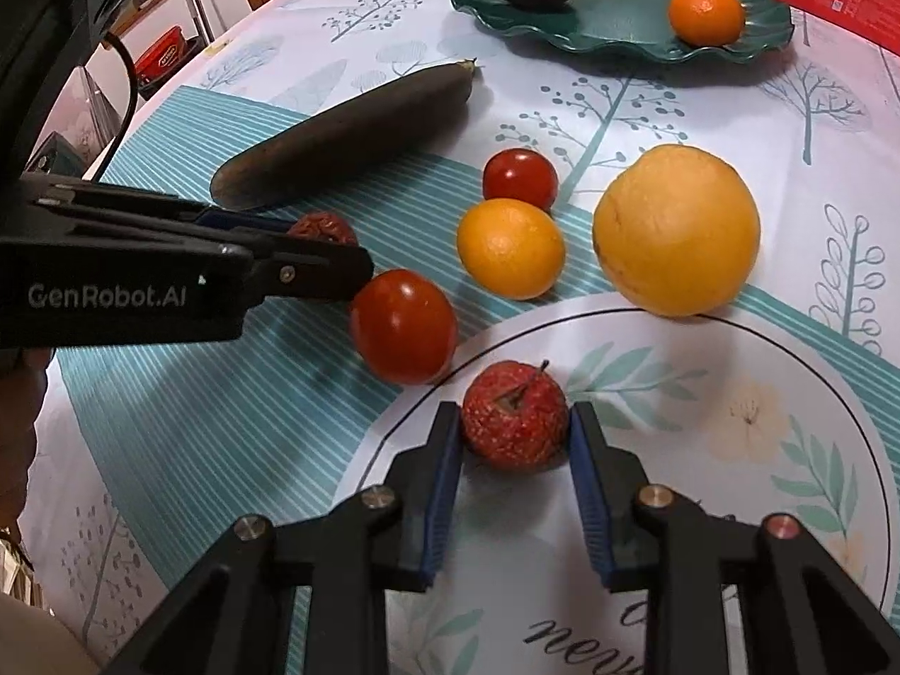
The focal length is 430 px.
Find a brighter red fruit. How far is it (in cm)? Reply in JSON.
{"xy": [515, 413], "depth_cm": 10.6}
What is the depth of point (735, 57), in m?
0.175
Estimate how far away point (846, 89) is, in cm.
19.8
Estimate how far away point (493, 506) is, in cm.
11.7
